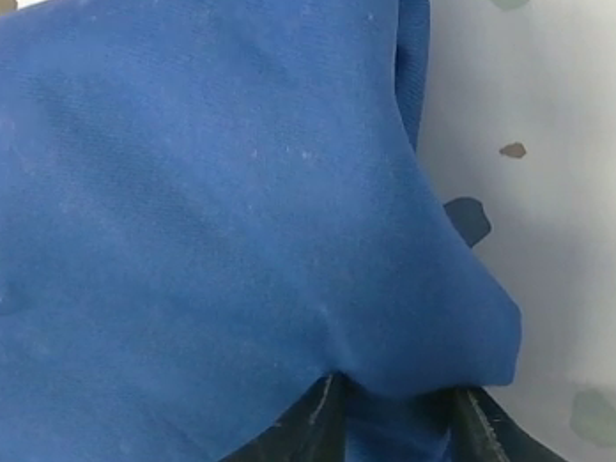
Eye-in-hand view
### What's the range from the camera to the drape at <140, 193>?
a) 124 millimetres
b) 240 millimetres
a

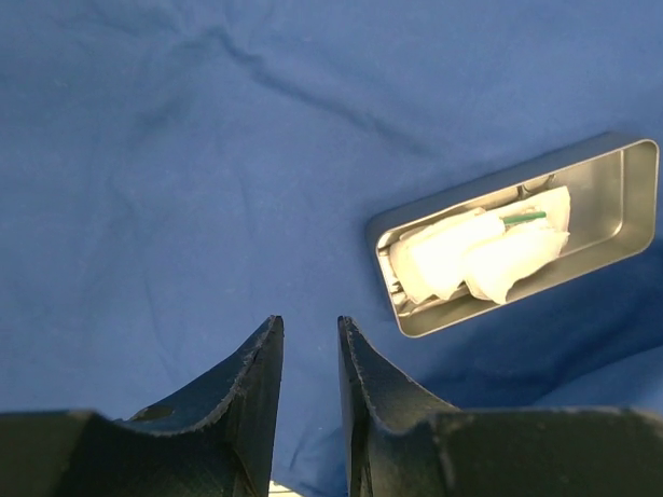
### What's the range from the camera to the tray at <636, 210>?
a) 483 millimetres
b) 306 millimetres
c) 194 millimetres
b

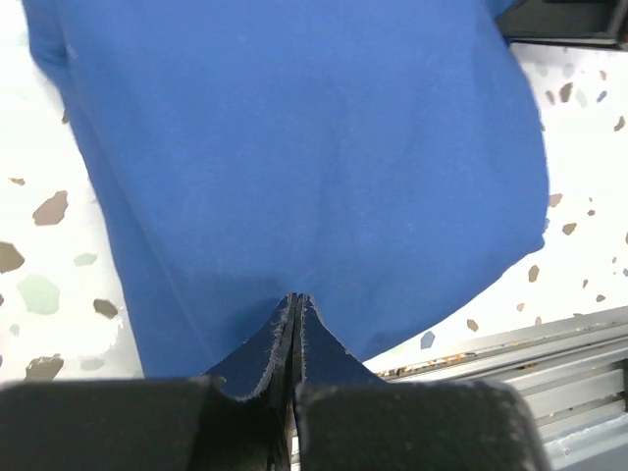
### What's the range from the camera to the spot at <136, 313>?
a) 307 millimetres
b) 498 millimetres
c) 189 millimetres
c

